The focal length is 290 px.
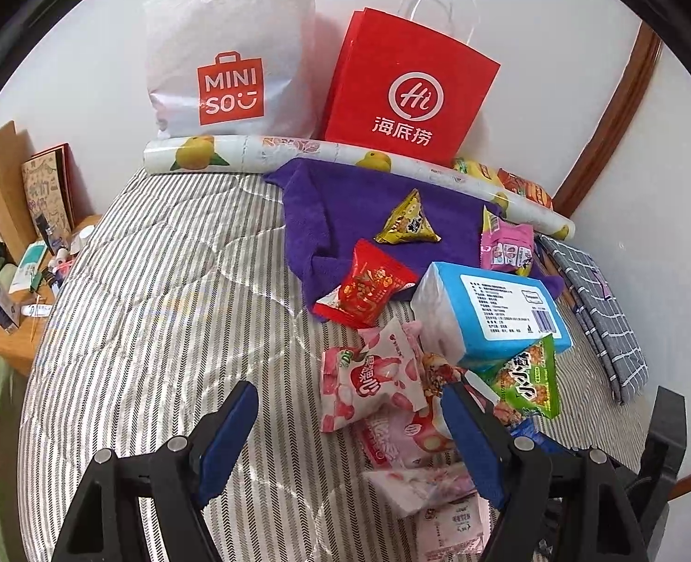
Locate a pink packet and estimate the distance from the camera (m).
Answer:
[506, 247], 0.331 m

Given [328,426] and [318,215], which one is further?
[318,215]

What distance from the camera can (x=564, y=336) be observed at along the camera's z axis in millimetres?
220

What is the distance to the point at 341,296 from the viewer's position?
21.7 centimetres

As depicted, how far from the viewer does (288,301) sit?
24.0cm

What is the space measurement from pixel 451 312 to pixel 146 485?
0.207 metres

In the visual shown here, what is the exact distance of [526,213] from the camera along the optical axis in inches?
18.94

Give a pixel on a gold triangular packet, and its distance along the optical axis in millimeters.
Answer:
(409, 221), 305 millimeters

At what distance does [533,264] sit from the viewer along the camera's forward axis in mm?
348

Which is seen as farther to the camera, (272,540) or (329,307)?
(329,307)

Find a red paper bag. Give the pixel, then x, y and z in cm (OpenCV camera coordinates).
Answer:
[406,89], at (8.7, -28.5, 34.6)

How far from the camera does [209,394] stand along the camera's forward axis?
0.552 ft

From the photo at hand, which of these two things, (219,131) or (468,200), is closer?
(219,131)

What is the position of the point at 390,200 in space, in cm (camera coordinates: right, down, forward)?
(6.4, -11.5, 39.6)

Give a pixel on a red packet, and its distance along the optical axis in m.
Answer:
(365, 289), 0.212 m

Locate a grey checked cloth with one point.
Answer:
(596, 307)

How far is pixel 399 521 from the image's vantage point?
136mm

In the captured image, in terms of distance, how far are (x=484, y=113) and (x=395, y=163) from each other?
0.308m

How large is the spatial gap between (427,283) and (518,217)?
389mm

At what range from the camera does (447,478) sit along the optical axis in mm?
136

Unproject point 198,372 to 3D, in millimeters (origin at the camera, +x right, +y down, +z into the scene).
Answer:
(-105, 62, 177)

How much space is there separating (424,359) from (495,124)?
588 mm

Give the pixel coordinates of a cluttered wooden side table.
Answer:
[19,284]
